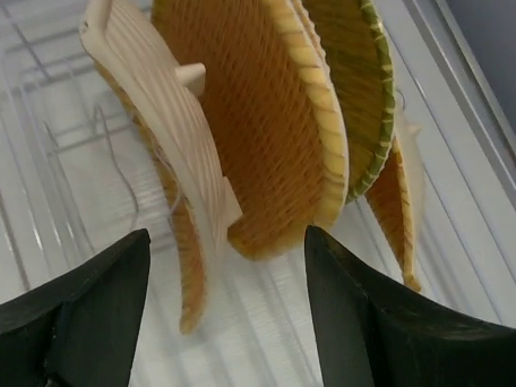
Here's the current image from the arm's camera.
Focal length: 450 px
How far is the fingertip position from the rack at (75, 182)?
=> 26.4 cm.
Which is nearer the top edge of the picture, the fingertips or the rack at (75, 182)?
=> The rack at (75, 182).
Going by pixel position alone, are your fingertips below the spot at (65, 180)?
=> Yes.
